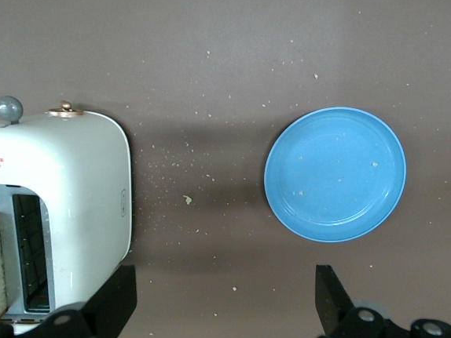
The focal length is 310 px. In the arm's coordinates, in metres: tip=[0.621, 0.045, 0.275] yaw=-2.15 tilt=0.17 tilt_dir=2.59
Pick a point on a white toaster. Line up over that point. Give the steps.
White toaster: pixel (78, 200)
Spot straight below the gripper: (237, 150)
Error right in the picture ~ -0.154 m
Error up in the picture ~ -0.011 m
Picture right, in the arm's axes = (cos(yaw), sin(yaw)) = (cos(-2.15), sin(-2.15)) = (-0.547, -0.837)
Picture up, in the arm's axes = (-sin(yaw), cos(yaw)) = (0.837, -0.547)
Move = error right * picture right + error up * picture up = -0.154 * (-0.547, -0.837) + (-0.011) * (0.837, -0.547) = (0.075, 0.135) m
Goal = tip + move = (0.621, 0.045) + (0.075, 0.135) = (0.696, 0.180) m
Distance to move = sqrt(0.075**2 + 0.135**2) = 0.154 m
Already lined up (within 0.02 m)? 0.154 >= 0.02, so no
